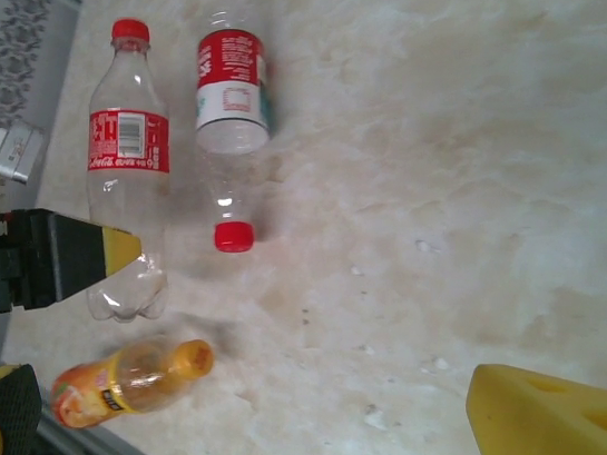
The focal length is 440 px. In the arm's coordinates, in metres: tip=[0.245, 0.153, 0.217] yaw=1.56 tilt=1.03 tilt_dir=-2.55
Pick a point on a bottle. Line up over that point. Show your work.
Bottle: at (128, 166)
Where the gripper would land: (512, 374)
Gap right in the picture ≈ -0.199 m
Gap up in the picture ≈ 0.148 m
Picture right, in the arm's axes = (cos(yaw), sin(yaw)) = (cos(1.56), sin(1.56)) = (0.011, 1.000)
Picture up, in the arm's axes = (-sin(yaw), cos(yaw)) = (-1.000, 0.011)
Move = gap right · picture right + gap up · picture up = -0.199 · (0.011, 1.000) + 0.148 · (-1.000, 0.011) = (-0.150, -0.197) m
Goal = tip + move = (0.245, 0.153) + (-0.150, -0.197) = (0.095, -0.044) m
Length of the move = √((-0.150)² + (-0.197)²) = 0.248 m
Lined up to begin with (within 0.02 m)? 0.248 ≥ 0.02, so no
